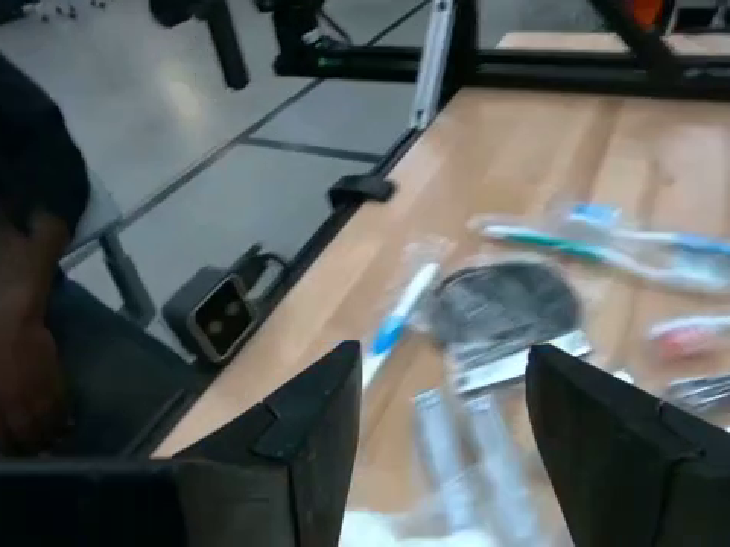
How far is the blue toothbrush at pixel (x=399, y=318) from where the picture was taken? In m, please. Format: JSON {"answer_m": 0.317}
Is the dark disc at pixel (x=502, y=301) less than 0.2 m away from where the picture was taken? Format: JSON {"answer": false}
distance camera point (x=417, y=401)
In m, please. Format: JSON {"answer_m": 0.268}
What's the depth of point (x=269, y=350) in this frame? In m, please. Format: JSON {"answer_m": 0.327}
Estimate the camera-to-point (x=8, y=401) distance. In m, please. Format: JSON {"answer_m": 0.332}
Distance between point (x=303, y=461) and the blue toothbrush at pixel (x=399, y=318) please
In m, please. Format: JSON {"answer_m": 0.256}
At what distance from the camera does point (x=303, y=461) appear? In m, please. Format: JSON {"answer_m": 0.063}
